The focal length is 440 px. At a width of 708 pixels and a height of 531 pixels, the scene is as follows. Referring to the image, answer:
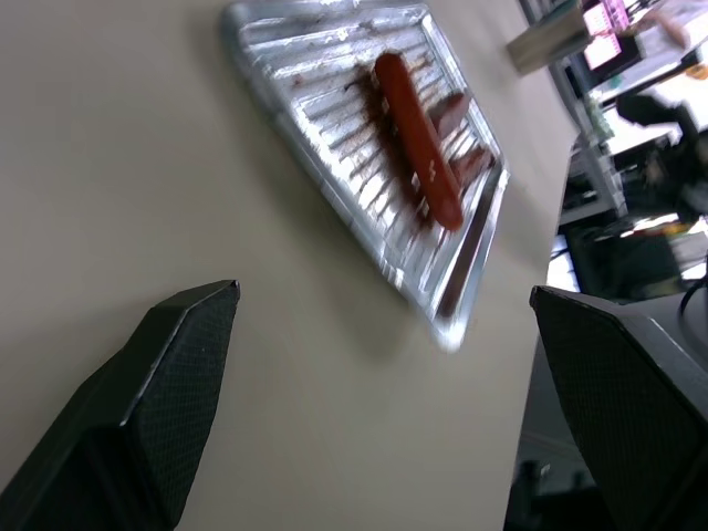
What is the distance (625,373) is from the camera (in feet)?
0.22

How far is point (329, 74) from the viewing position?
17.4cm

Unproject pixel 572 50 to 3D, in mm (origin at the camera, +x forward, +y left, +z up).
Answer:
(524, -267, 265)

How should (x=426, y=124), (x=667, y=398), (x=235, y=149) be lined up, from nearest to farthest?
(x=667, y=398) < (x=235, y=149) < (x=426, y=124)

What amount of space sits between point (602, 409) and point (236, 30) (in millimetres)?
141

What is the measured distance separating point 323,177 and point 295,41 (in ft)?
0.19

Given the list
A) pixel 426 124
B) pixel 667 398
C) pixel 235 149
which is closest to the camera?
pixel 667 398

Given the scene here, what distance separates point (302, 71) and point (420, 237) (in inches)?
3.27

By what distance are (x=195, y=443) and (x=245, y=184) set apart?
0.07 m

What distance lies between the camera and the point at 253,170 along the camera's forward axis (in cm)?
13.0

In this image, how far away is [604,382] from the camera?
0.237 feet

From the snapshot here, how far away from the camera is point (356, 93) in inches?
7.40

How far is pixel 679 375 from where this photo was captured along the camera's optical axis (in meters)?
0.06

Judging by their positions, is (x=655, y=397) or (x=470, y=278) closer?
(x=655, y=397)

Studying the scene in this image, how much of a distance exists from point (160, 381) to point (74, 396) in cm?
1.1

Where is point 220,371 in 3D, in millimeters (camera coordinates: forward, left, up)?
(91, 28, -22)

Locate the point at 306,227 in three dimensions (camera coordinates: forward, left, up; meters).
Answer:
(0.139, 0.015, 0.013)

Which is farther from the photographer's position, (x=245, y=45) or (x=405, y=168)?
(x=405, y=168)

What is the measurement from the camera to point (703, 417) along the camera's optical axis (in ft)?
0.18

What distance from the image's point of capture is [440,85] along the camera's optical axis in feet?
0.91

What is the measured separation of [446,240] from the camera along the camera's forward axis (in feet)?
0.69

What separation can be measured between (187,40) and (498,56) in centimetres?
45.5
